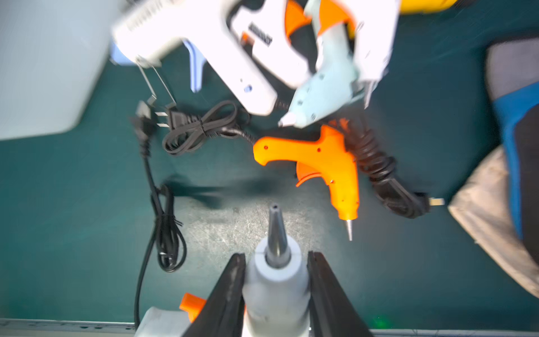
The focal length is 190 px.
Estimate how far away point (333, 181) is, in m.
0.206
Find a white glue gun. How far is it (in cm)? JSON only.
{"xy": [264, 27], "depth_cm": 20.3}
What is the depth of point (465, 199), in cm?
21.3
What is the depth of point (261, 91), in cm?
20.6
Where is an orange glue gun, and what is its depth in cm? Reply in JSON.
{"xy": [322, 158], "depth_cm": 20.3}
